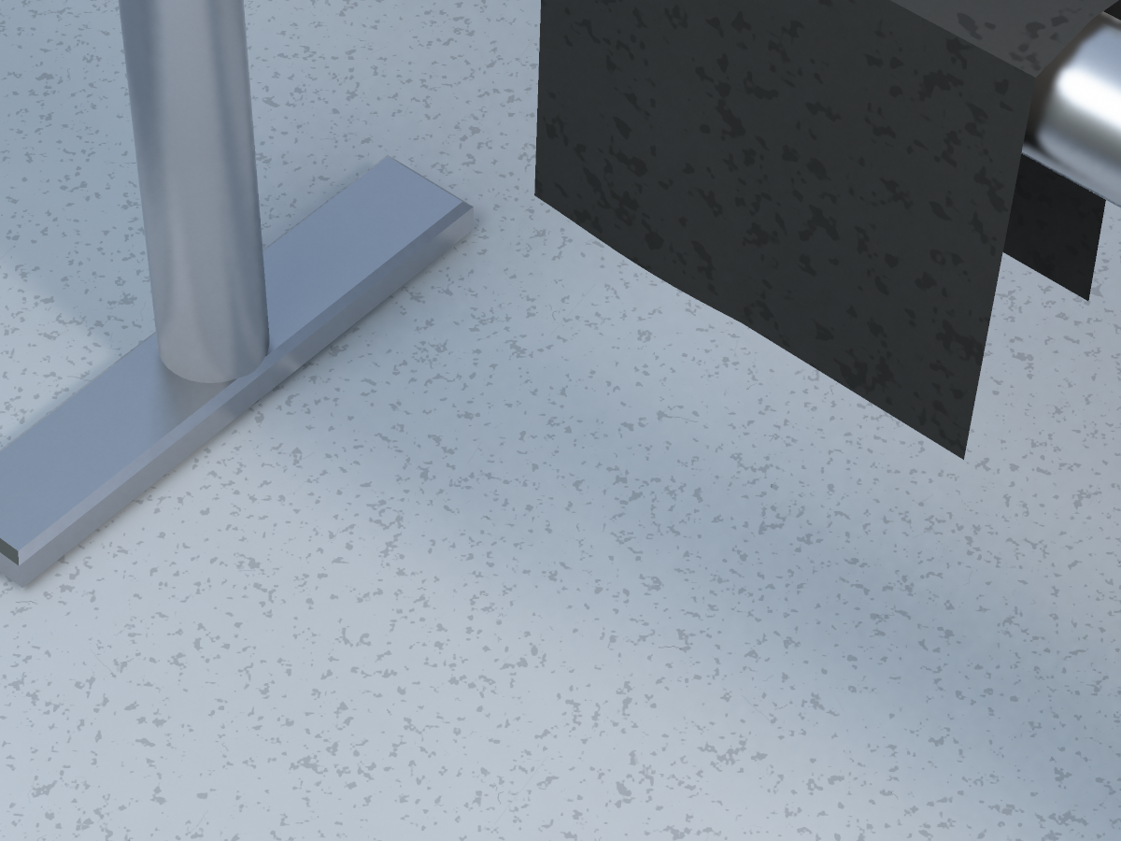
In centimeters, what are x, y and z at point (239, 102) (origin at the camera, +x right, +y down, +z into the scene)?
(-7.3, -7.2, 73.6)

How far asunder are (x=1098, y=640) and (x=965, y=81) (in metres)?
0.248

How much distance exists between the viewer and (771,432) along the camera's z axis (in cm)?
80.2

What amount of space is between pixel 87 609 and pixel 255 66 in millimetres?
194

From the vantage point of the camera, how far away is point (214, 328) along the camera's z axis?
2.559 feet

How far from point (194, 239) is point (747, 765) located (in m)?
0.177

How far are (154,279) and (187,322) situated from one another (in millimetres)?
13

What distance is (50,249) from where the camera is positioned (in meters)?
0.842

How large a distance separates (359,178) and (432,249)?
0.029m

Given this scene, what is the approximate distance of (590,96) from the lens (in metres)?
0.611

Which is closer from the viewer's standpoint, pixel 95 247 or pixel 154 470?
pixel 154 470

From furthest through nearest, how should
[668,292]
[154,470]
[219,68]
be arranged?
[668,292], [154,470], [219,68]

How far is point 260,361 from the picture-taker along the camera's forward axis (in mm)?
798

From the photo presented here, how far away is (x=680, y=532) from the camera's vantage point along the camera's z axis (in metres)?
0.779

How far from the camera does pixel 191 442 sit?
789mm

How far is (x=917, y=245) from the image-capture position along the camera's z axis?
57.2 centimetres

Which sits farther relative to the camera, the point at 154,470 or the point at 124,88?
the point at 124,88

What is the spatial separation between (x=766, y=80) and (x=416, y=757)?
0.220 meters

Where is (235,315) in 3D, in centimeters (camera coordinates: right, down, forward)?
(-7.8, -2.5, 78.0)

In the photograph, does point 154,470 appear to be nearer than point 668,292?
Yes

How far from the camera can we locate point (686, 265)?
0.619 m

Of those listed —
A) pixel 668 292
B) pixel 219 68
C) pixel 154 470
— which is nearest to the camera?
pixel 219 68

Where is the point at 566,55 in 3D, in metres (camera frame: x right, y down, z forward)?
(0.001, -0.068, 0.610)
